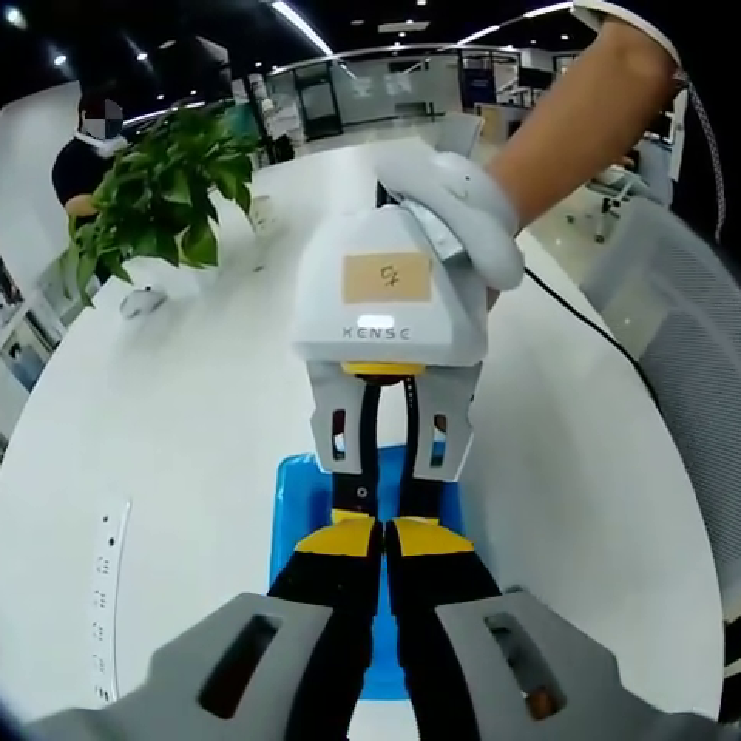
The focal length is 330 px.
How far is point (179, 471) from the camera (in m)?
0.28
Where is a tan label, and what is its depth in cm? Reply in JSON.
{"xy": [394, 277], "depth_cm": 9.1}
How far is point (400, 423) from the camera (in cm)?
29.2
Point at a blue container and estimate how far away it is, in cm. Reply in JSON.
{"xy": [304, 490], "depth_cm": 23.4}
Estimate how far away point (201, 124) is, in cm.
35.5
